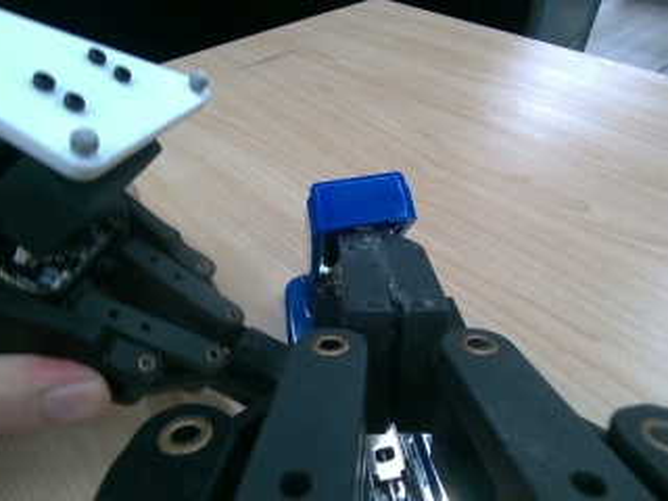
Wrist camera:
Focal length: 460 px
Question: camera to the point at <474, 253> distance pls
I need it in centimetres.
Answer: approx. 25.7 cm

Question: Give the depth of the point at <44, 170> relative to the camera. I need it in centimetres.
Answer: approx. 10.7 cm

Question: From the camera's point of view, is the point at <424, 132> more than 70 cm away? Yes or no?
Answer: no

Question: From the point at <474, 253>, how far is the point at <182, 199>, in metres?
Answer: approx. 0.190 m

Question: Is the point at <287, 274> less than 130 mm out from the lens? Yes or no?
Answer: no

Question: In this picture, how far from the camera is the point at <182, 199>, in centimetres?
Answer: approx. 30.3 cm

